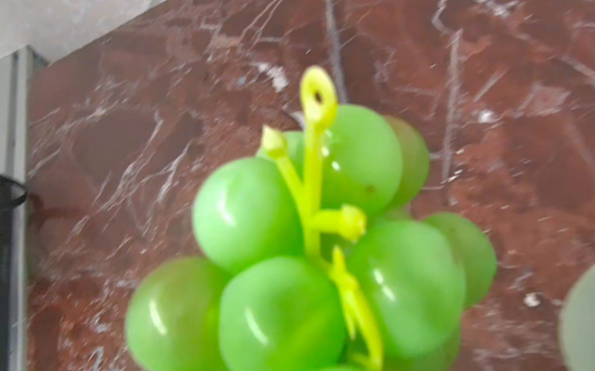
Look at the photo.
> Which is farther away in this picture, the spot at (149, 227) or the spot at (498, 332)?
spot at (149, 227)
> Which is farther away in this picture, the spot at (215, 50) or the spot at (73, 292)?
spot at (215, 50)
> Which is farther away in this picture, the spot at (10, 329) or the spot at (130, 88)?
spot at (130, 88)
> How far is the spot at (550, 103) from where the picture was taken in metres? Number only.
0.278
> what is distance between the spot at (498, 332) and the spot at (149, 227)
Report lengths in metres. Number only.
0.254
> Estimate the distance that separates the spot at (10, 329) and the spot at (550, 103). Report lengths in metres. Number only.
0.402
